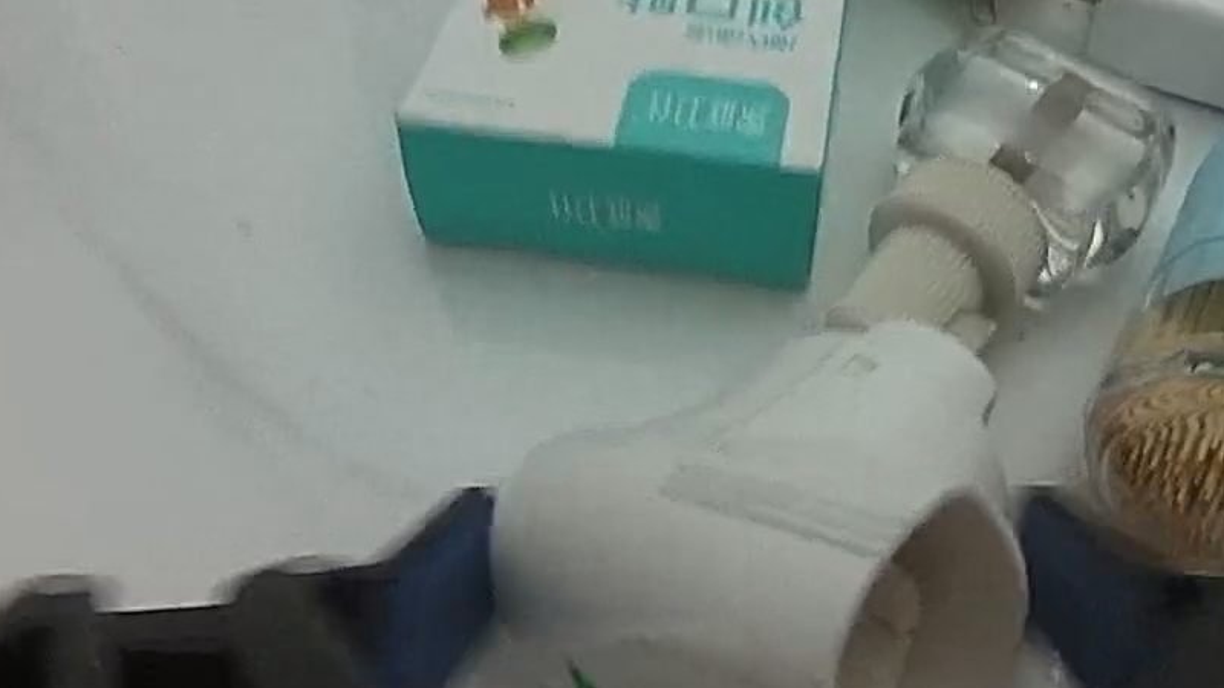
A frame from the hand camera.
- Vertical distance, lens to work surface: 15.7 cm
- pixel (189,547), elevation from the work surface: 0.0 cm
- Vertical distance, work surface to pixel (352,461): 0.0 cm
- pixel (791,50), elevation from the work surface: 3.2 cm
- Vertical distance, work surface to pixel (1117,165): 2.5 cm
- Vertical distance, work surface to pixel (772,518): 5.7 cm
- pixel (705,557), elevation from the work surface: 5.5 cm
